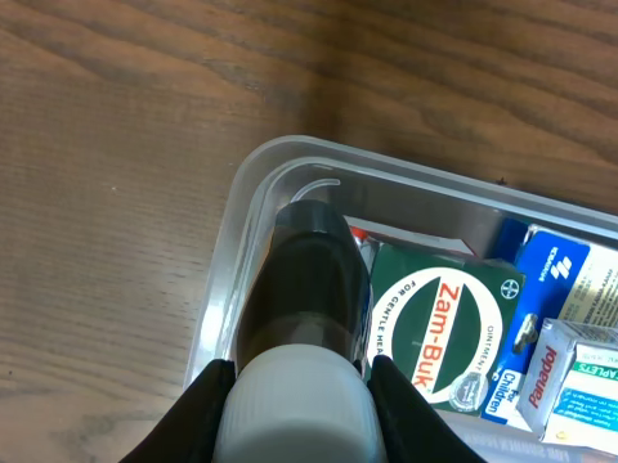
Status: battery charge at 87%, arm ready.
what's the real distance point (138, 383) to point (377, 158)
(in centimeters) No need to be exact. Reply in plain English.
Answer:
I'd say 19 cm.
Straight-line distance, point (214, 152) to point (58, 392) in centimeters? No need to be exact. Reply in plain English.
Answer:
Somewhere around 17 cm.
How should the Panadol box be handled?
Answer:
Gently, without crushing the carton.
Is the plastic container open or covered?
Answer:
The plastic container is open at the top.
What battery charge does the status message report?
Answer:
87%
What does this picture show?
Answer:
A gripper holds a dark bottle with a white top over a clear plastic container of boxed medicines on a wooden surface.
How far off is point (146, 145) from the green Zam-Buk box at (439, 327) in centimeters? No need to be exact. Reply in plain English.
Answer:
Best guess: 17 cm.
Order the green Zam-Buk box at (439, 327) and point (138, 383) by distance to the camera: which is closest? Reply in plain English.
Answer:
The green Zam-Buk box at (439, 327) sits closer.
